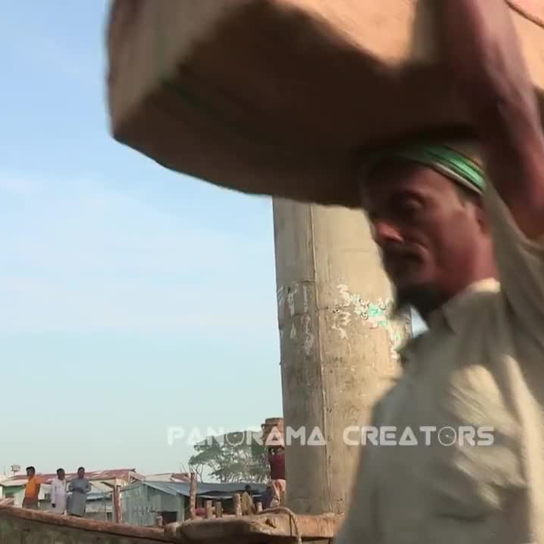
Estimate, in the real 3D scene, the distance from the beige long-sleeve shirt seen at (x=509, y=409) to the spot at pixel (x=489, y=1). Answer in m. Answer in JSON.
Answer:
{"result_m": 0.67}
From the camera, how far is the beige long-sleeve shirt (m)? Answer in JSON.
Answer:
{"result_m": 2.14}
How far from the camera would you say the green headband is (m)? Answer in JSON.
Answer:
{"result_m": 2.23}
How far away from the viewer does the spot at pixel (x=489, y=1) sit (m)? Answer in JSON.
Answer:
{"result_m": 2.16}
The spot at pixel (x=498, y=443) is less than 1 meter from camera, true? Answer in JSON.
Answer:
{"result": false}
